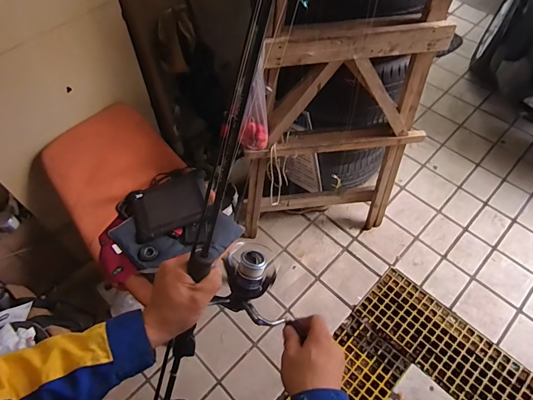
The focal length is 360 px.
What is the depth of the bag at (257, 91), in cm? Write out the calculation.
Edge pixels: (262, 44), (262, 150)
True size ~ 34.4 cm
Apparent size = 150 - 44 = 106 px
Depth = focal length * true size / apparent size = 360 * 34.4 / 106 = 116.8 cm
